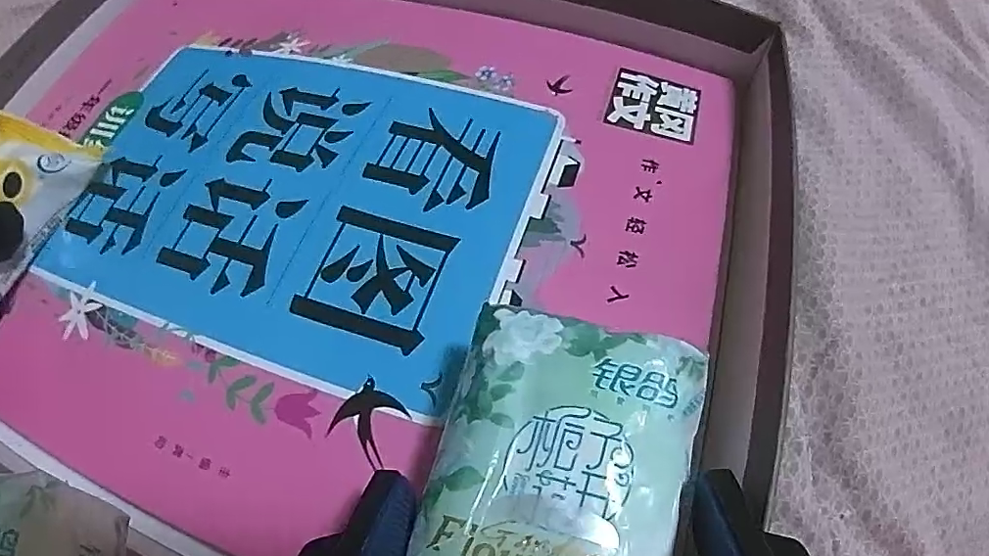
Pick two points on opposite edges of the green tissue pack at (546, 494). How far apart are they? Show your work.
Real size: about 4.8 cm
Endpoints: (435, 465), (677, 530)
Size in pixels = sqrt((677 - 435)^2 + (530 - 465)^2) = 251 px
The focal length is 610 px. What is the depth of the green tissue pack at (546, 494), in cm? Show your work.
Depth = focal length * real size / size in pixels = 610 * 4.8 / 251 = 11.7 cm
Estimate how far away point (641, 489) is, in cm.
11.0
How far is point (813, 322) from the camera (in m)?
0.166
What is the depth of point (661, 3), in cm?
20.1
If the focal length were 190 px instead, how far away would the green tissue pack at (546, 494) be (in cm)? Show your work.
Depth = focal length * real size / size in pixels = 190 * 4.8 / 251 = 3.6 cm
